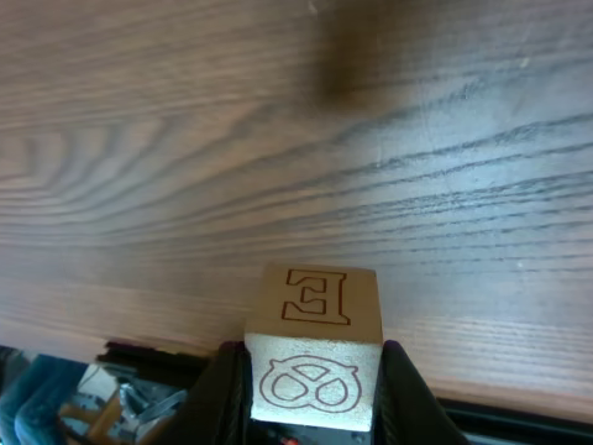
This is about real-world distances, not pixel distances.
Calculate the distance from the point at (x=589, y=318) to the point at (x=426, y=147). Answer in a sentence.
The straight-line distance between the point at (x=589, y=318) and the point at (x=426, y=147) is 10.8 centimetres.
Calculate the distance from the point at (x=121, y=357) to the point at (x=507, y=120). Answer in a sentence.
The straight-line distance between the point at (x=121, y=357) and the point at (x=507, y=120) is 35.3 centimetres.
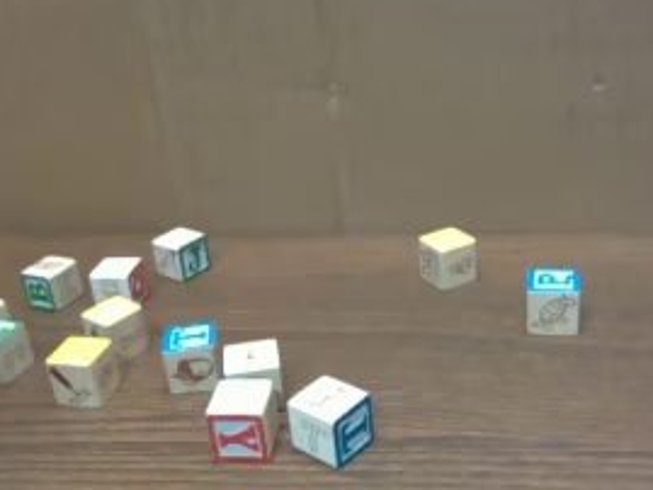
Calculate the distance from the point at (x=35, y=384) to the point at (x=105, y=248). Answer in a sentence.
The straight-line distance between the point at (x=35, y=384) and the point at (x=105, y=248) is 22.1 centimetres.
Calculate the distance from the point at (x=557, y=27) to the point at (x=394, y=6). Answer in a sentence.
The straight-line distance between the point at (x=557, y=27) and the point at (x=394, y=6) is 11.4 centimetres.
